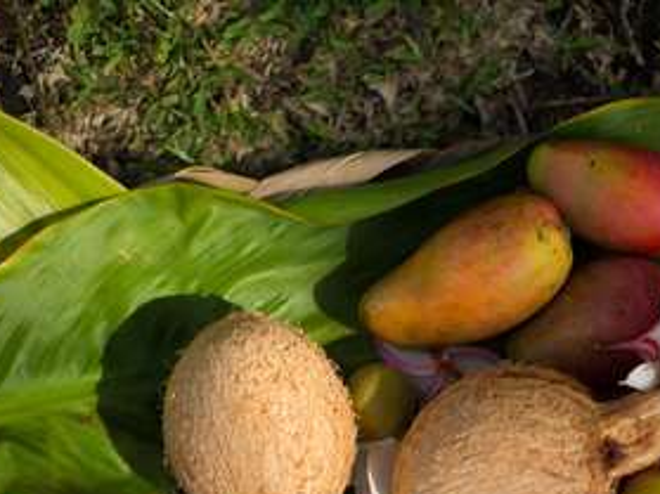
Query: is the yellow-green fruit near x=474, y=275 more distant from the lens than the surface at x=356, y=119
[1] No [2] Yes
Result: [1] No
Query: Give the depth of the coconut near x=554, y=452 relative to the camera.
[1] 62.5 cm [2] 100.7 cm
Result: [2] 100.7 cm
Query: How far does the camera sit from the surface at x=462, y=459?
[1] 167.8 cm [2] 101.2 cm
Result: [2] 101.2 cm
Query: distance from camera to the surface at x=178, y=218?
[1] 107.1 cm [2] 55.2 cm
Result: [1] 107.1 cm
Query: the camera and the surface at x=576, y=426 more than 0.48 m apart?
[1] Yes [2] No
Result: [1] Yes
